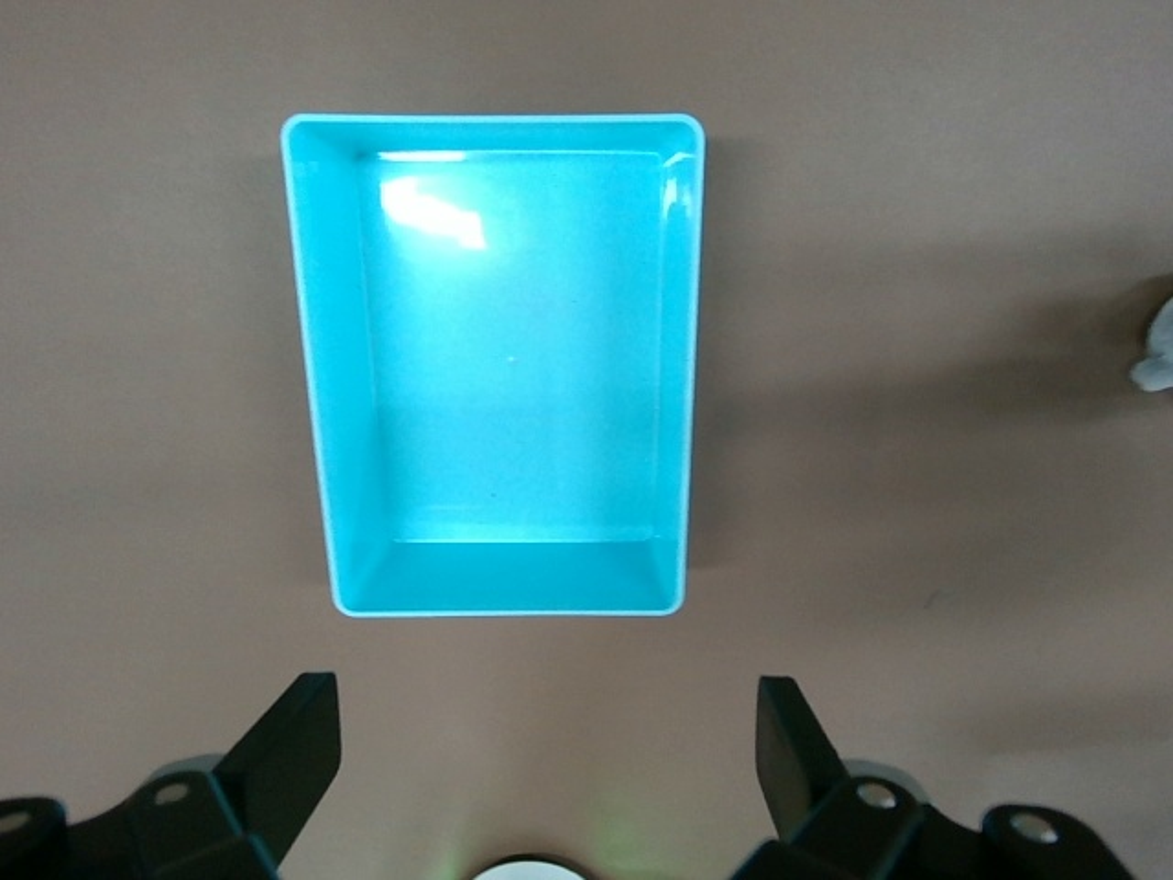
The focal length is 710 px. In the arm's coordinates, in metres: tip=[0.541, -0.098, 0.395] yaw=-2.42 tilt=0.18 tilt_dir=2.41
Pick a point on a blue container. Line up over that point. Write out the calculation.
Blue container: at (499, 264)
Where the gripper would land: (566, 392)
Offset right in the picture ≈ -0.047 m
Offset up in the picture ≈ 0.097 m
Picture right, in the arm's axes = (cos(yaw), sin(yaw)) = (cos(-2.42), sin(-2.42)) = (-0.751, -0.661)
Picture up, in the arm's axes = (-sin(yaw), cos(yaw)) = (0.661, -0.751)
Move = offset right · picture right + offset up · picture up = -0.047 · (-0.751, -0.661) + 0.097 · (0.661, -0.751) = (0.099, -0.042) m
New position = tip + move = (0.541, -0.098) + (0.099, -0.042) = (0.640, -0.140) m
Distance to move = √(0.099² + (-0.042)²) = 0.108 m
Lined up before the move (within 0.02 m)? 0.108 ≥ 0.02, so no
